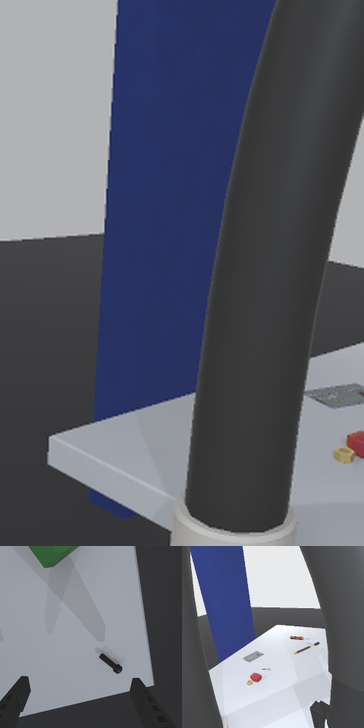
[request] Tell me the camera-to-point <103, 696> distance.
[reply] 18.2 centimetres.
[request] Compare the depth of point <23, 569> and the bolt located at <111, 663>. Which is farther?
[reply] The bolt located at <111, 663>.
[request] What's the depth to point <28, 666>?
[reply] 15.8 centimetres.
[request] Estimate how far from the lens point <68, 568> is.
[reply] 11.9 centimetres.
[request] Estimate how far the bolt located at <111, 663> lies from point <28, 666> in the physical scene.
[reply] 8.7 centimetres.
